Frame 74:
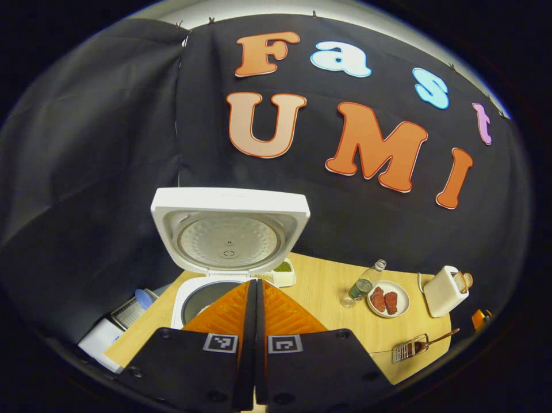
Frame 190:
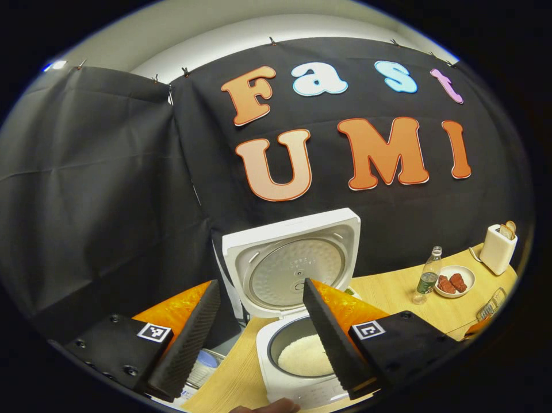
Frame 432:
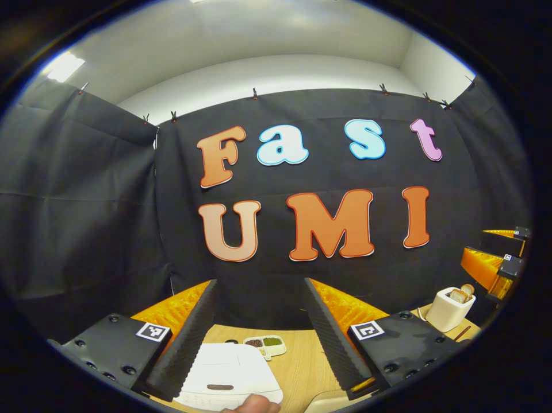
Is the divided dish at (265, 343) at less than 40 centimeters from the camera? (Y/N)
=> N.
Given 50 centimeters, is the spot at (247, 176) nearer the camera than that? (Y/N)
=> N.
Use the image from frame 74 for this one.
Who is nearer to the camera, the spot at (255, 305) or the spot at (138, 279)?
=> That would be the spot at (255, 305).
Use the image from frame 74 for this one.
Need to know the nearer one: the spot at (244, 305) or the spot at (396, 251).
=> Looks like the spot at (244, 305).
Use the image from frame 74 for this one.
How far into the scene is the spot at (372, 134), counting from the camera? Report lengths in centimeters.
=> 54.7 centimeters from the camera.
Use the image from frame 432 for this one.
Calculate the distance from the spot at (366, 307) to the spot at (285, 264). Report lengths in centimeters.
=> roughly 69.8 centimeters
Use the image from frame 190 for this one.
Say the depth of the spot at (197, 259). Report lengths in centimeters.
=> Somewhere near 79.7 centimeters.
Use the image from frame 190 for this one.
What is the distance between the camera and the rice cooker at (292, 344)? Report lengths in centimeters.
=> I'd estimate 32.0 centimeters.
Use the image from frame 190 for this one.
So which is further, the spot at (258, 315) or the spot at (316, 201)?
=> The spot at (316, 201) is the farther one.
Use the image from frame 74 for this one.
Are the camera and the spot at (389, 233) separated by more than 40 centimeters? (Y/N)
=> Y.
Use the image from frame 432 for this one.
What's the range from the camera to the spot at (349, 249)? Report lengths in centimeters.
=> It's 69.8 centimeters away.
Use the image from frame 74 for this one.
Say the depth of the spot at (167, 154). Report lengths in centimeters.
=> The camera is 76.5 centimeters from the spot at (167, 154).
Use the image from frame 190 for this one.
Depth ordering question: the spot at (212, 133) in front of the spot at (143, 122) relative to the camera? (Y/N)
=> N.
